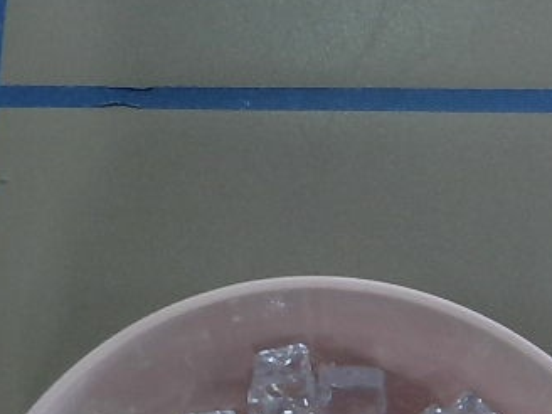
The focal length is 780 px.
1. Find the real distance, not the image one, between the point at (95, 222) and the point at (192, 312).
about 122 mm
2. Could you figure out which of the point at (95, 222) and the point at (192, 312) is farther away?
the point at (95, 222)
3. What's the z-distance of the point at (478, 12) from the camera?
about 337 mm
4. Could you work out the distance between the point at (478, 12) and the point at (404, 157)?
about 72 mm
5. Estimate the camera's range to the point at (280, 285).
about 216 mm
6. Kindly provide the distance between the point at (41, 376) and the point at (280, 285).
about 144 mm
7. Please report the distance between the lens and the point at (404, 157).
about 325 mm
